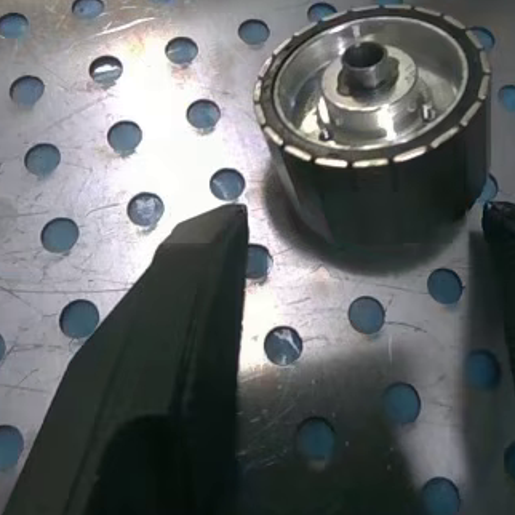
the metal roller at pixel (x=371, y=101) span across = 4cm
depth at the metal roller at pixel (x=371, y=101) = 10cm
